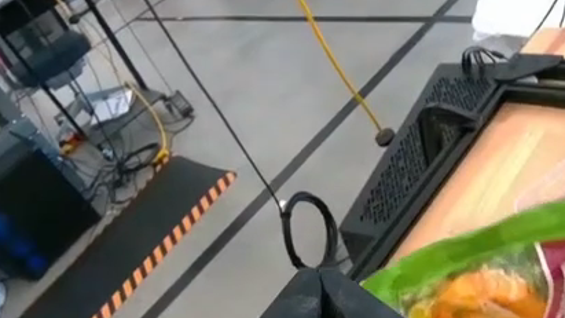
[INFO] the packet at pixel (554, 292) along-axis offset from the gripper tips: 1.2 centimetres
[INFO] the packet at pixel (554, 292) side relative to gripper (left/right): right
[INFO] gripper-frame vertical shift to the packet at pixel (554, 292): down 0.8 centimetres
